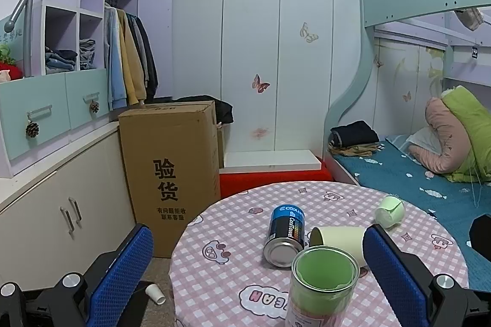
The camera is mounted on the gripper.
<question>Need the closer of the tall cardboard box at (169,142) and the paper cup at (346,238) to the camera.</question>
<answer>paper cup</answer>
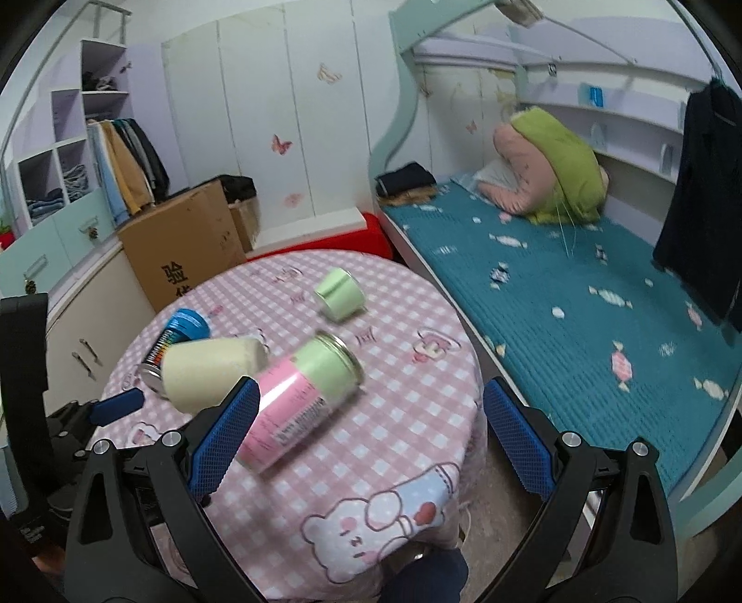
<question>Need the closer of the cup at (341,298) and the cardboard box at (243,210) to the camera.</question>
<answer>cup</answer>
